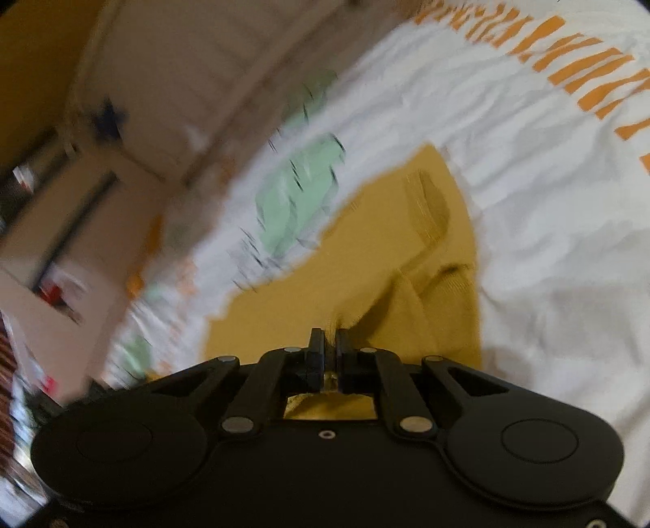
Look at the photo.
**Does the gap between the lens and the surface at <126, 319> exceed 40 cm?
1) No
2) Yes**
2)

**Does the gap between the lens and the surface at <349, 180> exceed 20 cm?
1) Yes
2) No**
1)

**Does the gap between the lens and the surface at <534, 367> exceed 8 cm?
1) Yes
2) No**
1)

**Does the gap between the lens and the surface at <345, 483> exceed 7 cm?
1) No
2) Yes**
1)

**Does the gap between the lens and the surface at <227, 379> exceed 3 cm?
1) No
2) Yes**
2)

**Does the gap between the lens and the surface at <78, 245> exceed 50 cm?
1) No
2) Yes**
2)

